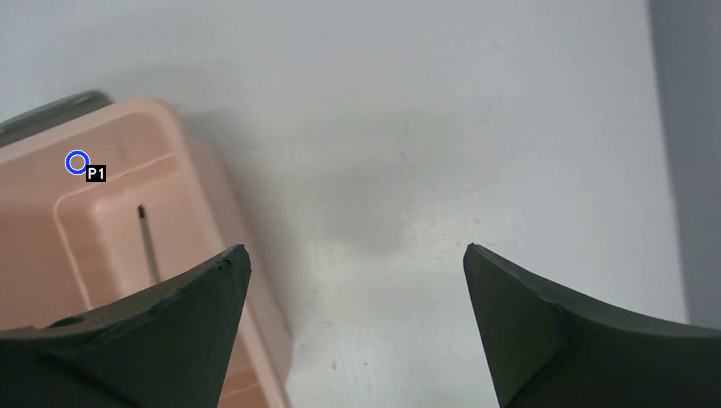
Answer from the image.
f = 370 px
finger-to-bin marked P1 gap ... 31.8 cm
